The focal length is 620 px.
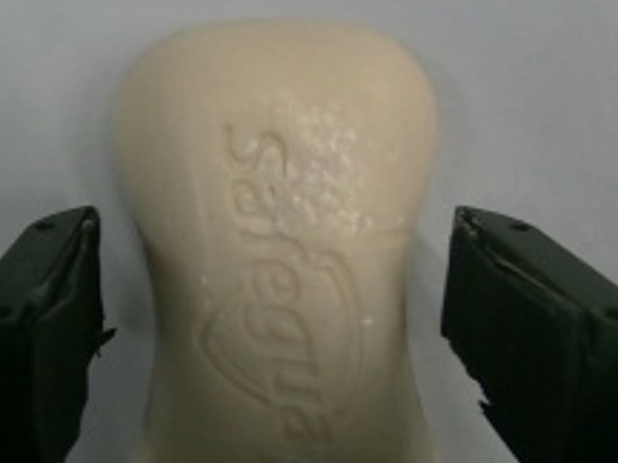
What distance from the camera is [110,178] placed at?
114 mm

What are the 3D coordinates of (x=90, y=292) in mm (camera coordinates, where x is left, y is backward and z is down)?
(31, -85, 9)

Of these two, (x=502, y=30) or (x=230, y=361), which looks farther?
(x=502, y=30)

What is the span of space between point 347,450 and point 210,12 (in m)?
0.081

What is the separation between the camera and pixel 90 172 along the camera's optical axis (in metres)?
0.113

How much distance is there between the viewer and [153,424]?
0.080 m

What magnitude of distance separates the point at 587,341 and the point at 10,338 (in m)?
0.061

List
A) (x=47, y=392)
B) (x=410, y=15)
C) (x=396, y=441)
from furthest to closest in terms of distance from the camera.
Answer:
1. (x=410, y=15)
2. (x=396, y=441)
3. (x=47, y=392)

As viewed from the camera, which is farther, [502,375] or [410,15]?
[410,15]

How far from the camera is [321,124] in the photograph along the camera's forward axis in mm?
88

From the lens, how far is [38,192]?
111mm

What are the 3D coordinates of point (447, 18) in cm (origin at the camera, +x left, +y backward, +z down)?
(-2.6, -12.3, -4.1)

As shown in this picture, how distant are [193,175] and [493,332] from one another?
45 millimetres

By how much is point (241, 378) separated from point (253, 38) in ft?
0.161

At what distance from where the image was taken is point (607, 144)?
12.9 cm

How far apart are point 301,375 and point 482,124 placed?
2.56 inches

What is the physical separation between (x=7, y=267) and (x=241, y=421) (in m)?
0.038

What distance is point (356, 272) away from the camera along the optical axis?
3.52 inches

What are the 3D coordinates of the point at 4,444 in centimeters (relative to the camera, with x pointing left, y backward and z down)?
(3.3, -6.4, 2.3)

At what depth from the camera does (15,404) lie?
63 millimetres

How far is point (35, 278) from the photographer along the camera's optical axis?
7.0cm

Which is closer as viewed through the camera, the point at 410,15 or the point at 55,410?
the point at 55,410

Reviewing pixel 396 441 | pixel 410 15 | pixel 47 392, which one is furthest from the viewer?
pixel 410 15
